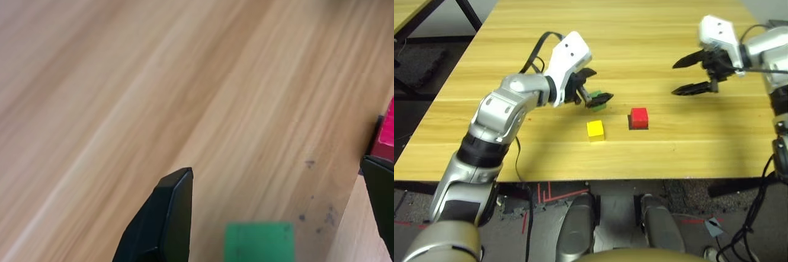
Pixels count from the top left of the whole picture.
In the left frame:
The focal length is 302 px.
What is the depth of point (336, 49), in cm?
28.6
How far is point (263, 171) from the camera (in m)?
0.24
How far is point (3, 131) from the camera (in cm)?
30.7
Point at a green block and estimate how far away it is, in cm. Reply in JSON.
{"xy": [258, 254], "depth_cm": 17.4}
